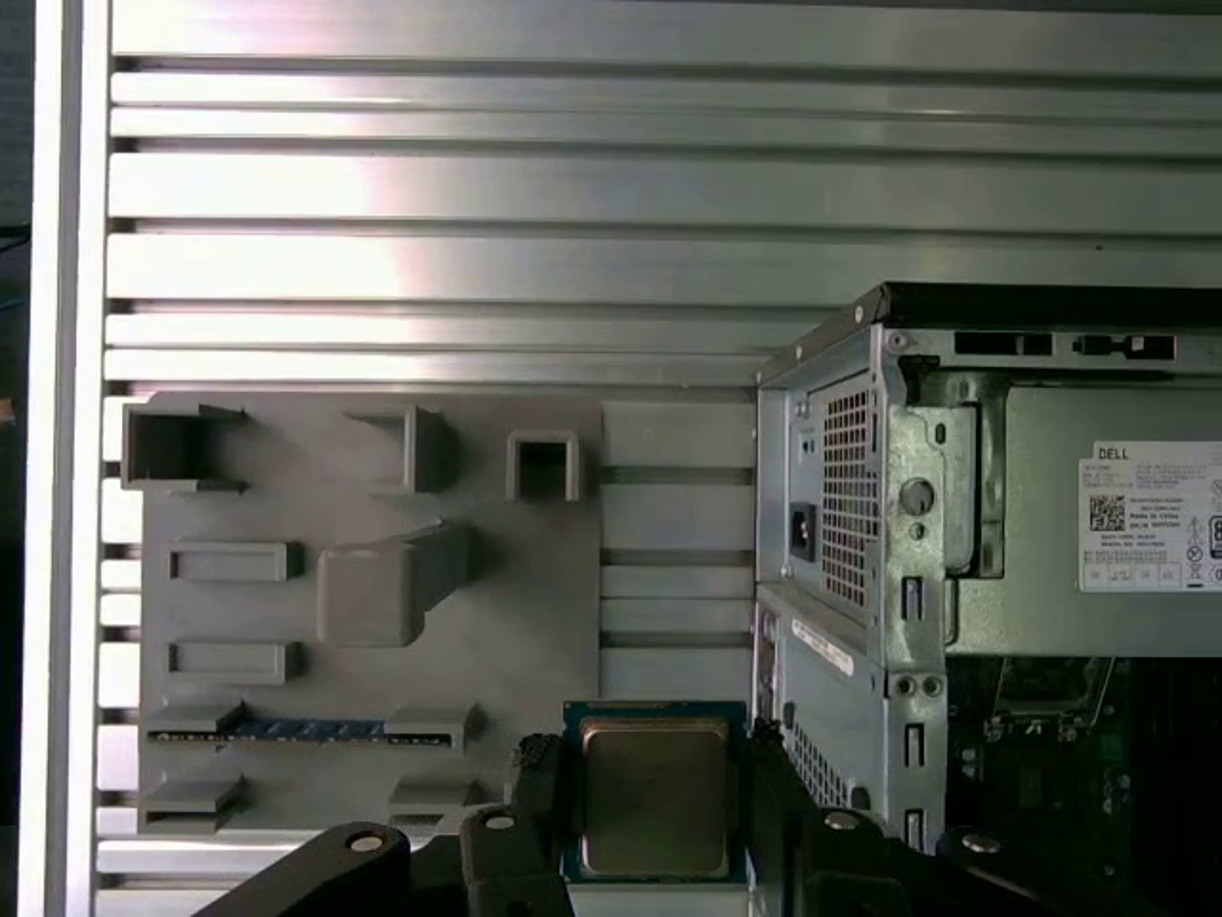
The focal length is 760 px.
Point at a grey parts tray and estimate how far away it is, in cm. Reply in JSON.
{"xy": [371, 587], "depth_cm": 22.0}
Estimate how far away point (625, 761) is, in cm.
14.9
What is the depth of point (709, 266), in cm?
37.0
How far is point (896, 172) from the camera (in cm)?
37.2
